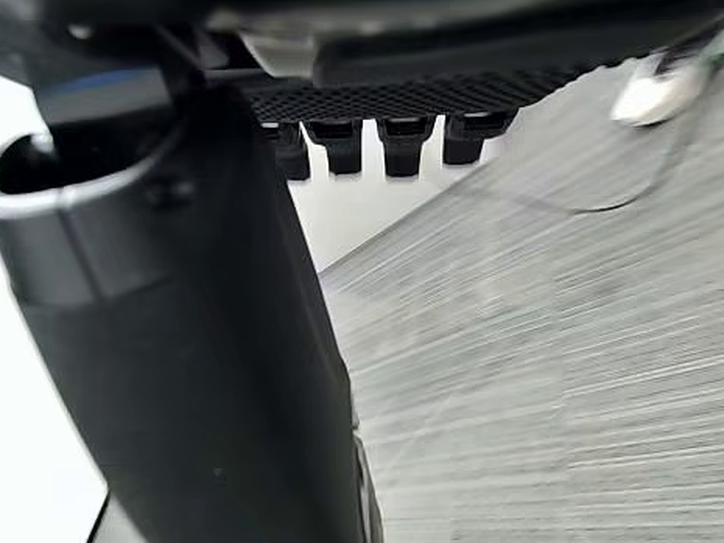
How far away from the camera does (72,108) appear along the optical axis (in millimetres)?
48

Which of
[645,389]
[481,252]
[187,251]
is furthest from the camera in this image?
[481,252]

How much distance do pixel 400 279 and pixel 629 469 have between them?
0.84m

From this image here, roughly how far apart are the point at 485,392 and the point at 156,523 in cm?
97.5

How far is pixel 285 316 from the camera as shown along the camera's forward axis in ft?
0.20

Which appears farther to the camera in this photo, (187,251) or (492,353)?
(492,353)

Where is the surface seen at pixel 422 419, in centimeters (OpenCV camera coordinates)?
(13.7, 33.6, 108.5)

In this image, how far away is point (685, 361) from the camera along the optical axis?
69.7 centimetres

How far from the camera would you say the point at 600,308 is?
849 mm

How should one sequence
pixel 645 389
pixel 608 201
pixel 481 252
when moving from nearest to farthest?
pixel 645 389, pixel 608 201, pixel 481 252

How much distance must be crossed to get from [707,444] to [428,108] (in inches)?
29.71

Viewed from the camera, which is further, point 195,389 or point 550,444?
point 550,444

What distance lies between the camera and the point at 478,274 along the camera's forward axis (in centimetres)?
115.8

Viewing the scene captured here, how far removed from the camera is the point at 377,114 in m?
0.08

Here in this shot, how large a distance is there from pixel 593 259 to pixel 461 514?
54.0 centimetres

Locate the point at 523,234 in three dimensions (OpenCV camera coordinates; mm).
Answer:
(378, -88, 1097)

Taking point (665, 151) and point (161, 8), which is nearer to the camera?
point (161, 8)

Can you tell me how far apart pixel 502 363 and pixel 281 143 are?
0.94 metres

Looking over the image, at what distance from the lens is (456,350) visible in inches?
43.18

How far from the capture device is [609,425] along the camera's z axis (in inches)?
29.40

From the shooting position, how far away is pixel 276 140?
0.336 feet

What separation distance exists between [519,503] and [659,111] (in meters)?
0.80

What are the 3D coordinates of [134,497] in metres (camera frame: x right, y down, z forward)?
(-0.029, 0.029, 0.062)
